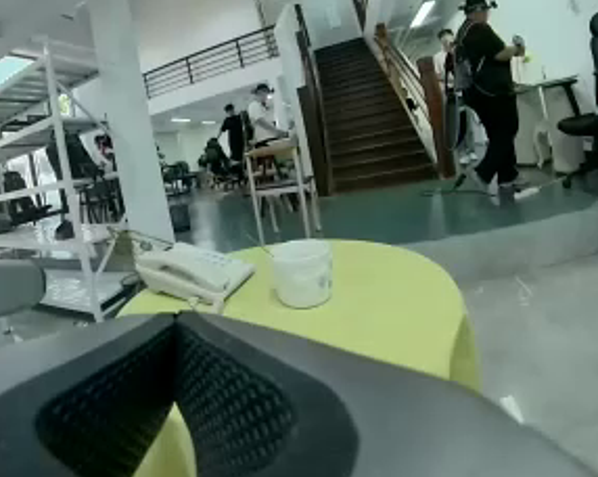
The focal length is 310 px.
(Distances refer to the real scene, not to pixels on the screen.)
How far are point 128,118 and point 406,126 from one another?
331.3cm

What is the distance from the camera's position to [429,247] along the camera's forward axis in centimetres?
194.9

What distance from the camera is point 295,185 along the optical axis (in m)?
2.231

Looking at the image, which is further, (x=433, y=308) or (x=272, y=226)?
(x=272, y=226)

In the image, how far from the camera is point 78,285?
1963mm

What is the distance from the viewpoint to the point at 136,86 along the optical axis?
178.0cm

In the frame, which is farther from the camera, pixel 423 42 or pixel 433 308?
pixel 423 42

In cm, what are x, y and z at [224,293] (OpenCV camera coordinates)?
(-12.6, 10.1, 56.1)

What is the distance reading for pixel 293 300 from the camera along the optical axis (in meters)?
0.530

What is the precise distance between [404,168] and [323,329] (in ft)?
11.189

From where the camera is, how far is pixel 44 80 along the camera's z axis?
1495mm

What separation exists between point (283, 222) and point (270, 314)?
7.682 feet

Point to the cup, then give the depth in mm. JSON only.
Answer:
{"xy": [300, 273], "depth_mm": 508}

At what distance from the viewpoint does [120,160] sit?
181.3 cm

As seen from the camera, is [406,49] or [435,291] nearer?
[435,291]

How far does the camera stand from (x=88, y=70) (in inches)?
65.61

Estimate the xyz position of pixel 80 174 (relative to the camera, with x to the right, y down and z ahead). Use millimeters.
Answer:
(-1244, -329, 1503)

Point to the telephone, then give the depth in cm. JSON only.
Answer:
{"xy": [193, 273], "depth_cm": 55.5}

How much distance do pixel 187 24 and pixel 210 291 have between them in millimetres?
7780
